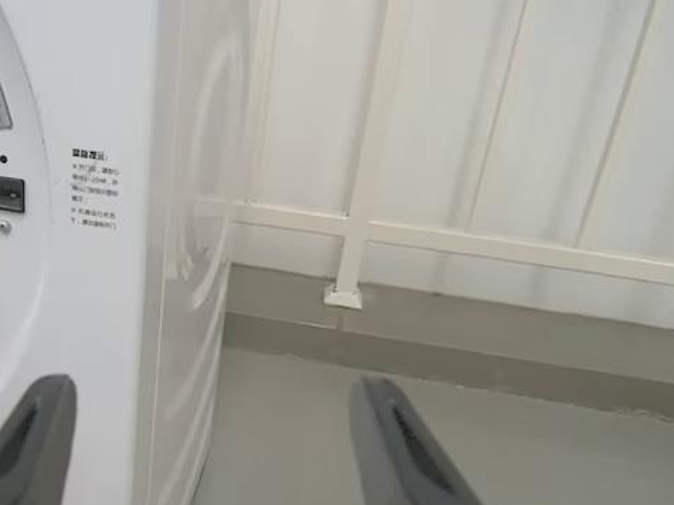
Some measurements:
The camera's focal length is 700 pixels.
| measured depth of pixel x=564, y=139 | 128cm |
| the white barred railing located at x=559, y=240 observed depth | 134cm |
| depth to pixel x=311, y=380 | 114cm |
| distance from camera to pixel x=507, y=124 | 122cm |
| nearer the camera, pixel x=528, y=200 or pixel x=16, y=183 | Pixel x=16, y=183 |
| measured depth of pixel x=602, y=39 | 123cm |
